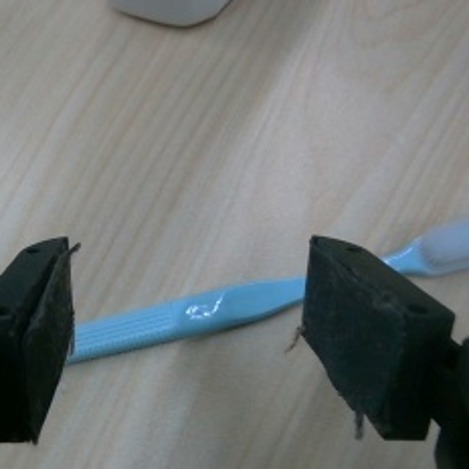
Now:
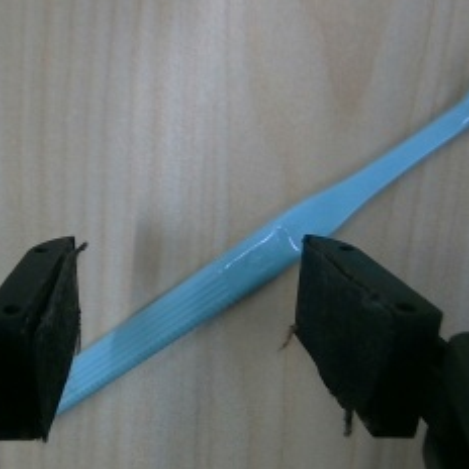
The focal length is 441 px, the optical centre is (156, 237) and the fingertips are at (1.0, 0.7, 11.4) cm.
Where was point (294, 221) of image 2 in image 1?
[239, 293]
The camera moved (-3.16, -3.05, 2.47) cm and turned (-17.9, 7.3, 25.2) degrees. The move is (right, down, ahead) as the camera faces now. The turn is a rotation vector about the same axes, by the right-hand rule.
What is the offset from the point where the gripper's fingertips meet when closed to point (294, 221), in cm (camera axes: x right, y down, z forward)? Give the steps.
Same point in image 1: (239, 293)
Lens distortion: small
With the camera's turn undone = (239, 293) rotated by (17.9, -7.3, -25.2) degrees = (170, 130)
Parallax in x = 170 - 294 = -124 px
Pixels from centre = 170 - 156 = 14 px
Depth = (focal length × move right - pixels from centre × move ahead) / parallax = (441 × (-3.16) - 14 × 2.47) / (-124) = (-1393.56 - 34.58) / (-124) = -1428.14 / (-124) = 11.5 cm
Right of the camera = (x - centre x) × depth / focal length = (294 - 156) × 11.5 / 441 = 3.6 cm
Down from the camera = (y - centre y) × depth / focal length = (221 - 237) × 11.5 / 441 = -0.4 cm
Offset = (right, down, depth) - fingertips = (3.6, -0.4, 11.5) - (1.0, 0.7, 11.4) = (2.6, -1.1, 0.1) cm
Between the fingers? maybe
